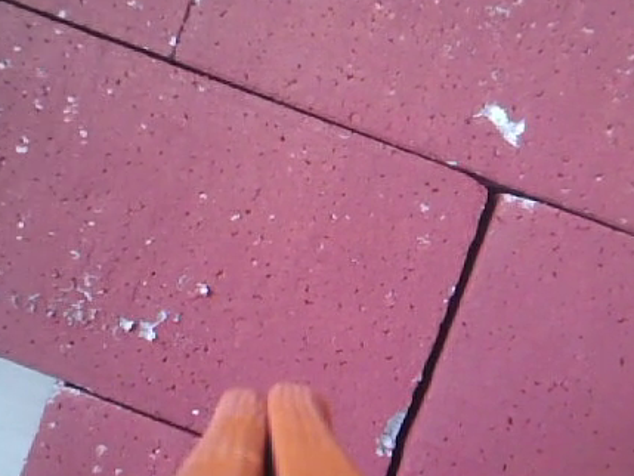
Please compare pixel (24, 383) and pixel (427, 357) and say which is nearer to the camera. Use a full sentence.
In the depth comparison of pixel (24, 383) and pixel (427, 357), the closer one is pixel (427, 357).

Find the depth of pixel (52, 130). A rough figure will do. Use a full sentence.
The camera is separated from pixel (52, 130) by 0.26 m.

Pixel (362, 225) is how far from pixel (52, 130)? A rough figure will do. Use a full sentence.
distance from pixel (52, 130) to pixel (362, 225) is roughly 0.12 m

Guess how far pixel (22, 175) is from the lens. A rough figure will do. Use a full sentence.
The distance between the lens and pixel (22, 175) is 0.26 m.

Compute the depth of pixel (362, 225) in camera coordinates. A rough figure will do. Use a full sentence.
Measured from the camera, pixel (362, 225) is 0.26 m away.

